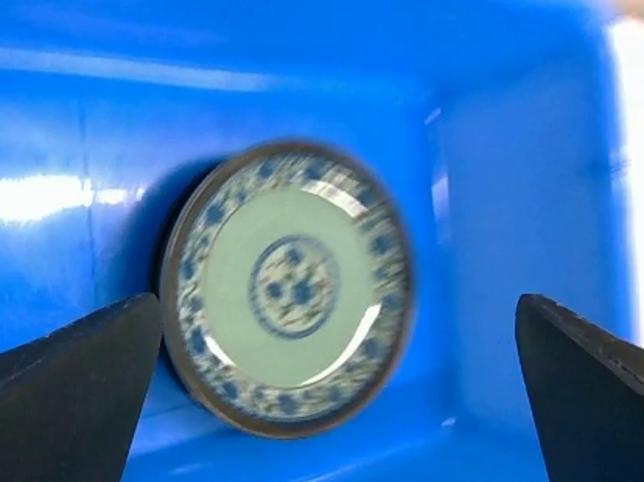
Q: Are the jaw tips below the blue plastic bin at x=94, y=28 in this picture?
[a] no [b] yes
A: b
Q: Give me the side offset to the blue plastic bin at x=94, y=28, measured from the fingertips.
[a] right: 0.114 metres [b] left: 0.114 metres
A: b
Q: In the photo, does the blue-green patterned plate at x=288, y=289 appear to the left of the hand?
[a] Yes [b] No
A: a
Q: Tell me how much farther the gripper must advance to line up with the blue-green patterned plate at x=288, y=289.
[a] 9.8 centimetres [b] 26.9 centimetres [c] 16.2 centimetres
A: a
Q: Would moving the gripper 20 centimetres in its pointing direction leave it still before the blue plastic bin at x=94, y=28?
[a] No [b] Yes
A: a
